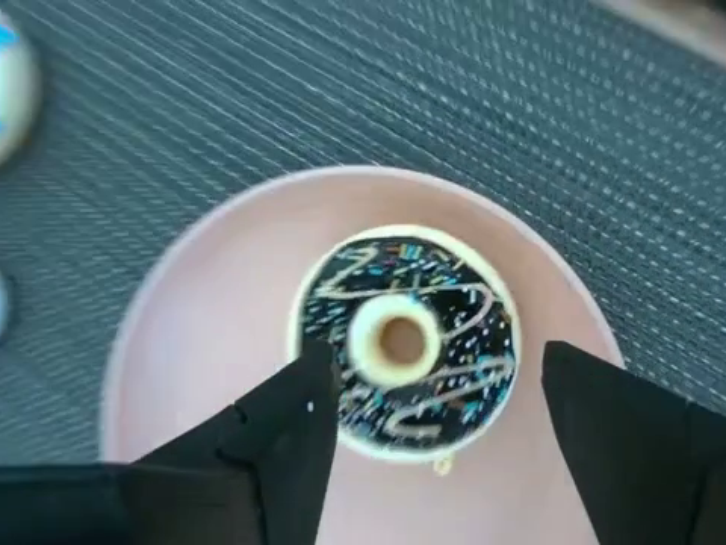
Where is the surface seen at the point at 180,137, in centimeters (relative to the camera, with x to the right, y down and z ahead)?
(-8.1, -6.0, 22.4)

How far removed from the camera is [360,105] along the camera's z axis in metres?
0.205

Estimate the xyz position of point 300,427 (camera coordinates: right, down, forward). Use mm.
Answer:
(-9, 23, 75)

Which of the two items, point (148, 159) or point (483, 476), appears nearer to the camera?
point (483, 476)

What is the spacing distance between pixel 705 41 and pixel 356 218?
0.147 meters

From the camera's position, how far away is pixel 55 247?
23.7cm

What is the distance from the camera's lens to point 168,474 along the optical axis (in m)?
0.042

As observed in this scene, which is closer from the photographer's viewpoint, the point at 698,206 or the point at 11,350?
the point at 698,206

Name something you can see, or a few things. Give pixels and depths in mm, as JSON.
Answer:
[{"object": "brown-iced donut", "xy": [401, 341], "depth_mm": 163}]

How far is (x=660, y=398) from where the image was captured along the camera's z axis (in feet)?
0.240

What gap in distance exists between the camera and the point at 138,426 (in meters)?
0.201

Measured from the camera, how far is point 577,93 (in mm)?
185

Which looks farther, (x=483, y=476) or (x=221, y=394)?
(x=221, y=394)

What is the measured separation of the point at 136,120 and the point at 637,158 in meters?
0.214

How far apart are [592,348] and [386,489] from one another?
3.73 inches

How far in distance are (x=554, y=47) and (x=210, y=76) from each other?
0.480 feet

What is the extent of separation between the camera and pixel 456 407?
157mm

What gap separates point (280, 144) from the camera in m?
0.213
